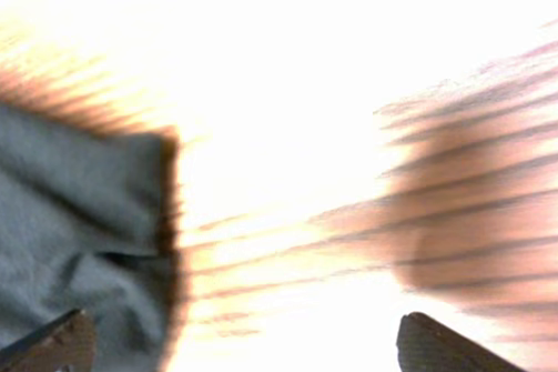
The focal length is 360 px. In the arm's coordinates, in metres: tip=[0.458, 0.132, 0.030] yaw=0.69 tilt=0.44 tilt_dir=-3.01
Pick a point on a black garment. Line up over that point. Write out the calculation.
Black garment: at (30, 198)
Going straight down, the gripper lands at: (283, 277)
Offset right in the image ~ -0.110 m
Offset up in the image ~ 0.021 m
Image right, in the arm's axes = (cos(yaw), sin(yaw)) = (cos(0.69), sin(0.69)) = (0.771, 0.637)
Image up, in the arm's axes = (-sin(yaw), cos(yaw)) = (-0.637, 0.771)
Move = offset right * image right + offset up * image up = -0.110 * (0.771, 0.637) + 0.021 * (-0.637, 0.771) = (-0.098, -0.054) m
New position = tip + move = (0.458, 0.132) + (-0.098, -0.054) = (0.360, 0.078) m
Distance to move = sqrt((-0.098)**2 + (-0.054)**2) = 0.112 m
Already lined up (within 0.02 m)? 0.112 >= 0.02, so no
